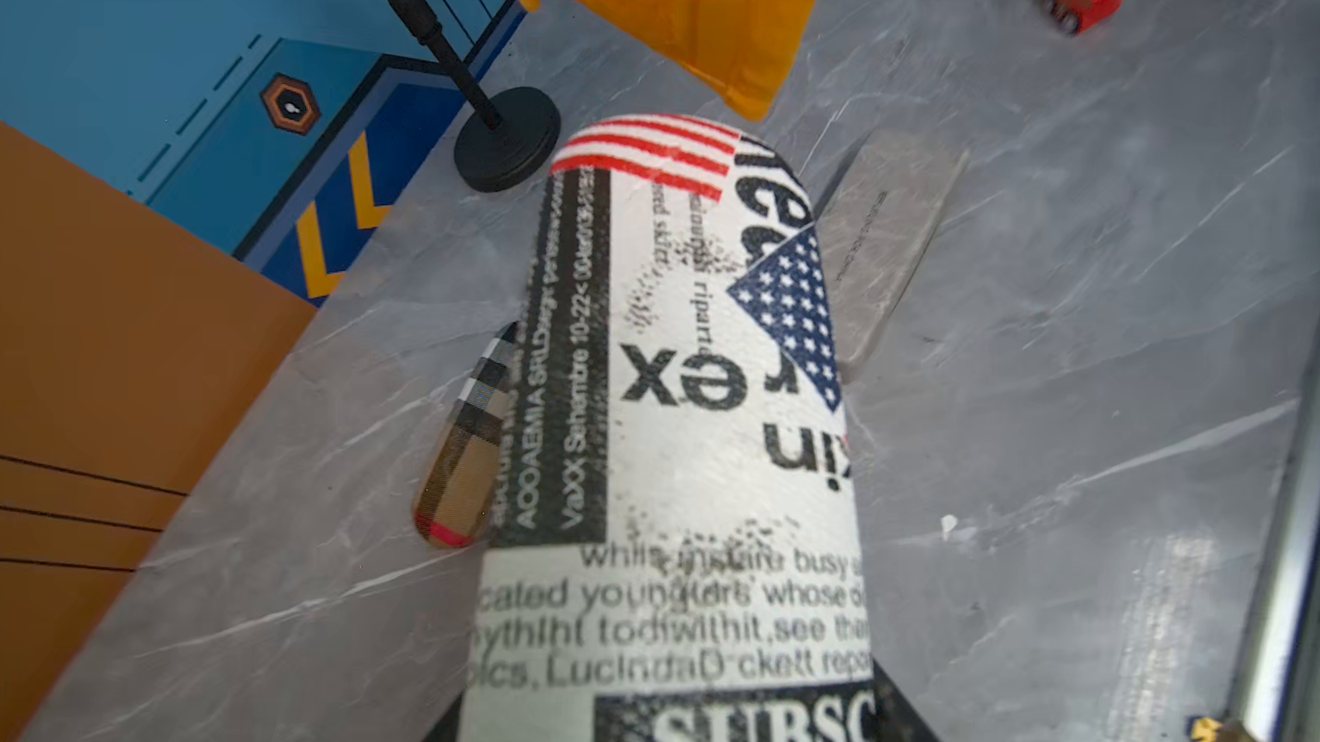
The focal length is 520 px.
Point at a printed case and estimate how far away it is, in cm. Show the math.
Pixel: (681, 411)
Edges: (498, 486), (853, 486)
Apparent size = 853 − 498 = 355 px
Physical size ≈ 5.6 cm
Depth = focal length × physical size / apparent size = 520 × 5.6 / 355 = 8.2 cm
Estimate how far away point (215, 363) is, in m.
0.48
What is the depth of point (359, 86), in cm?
50.2
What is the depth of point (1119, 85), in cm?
35.4
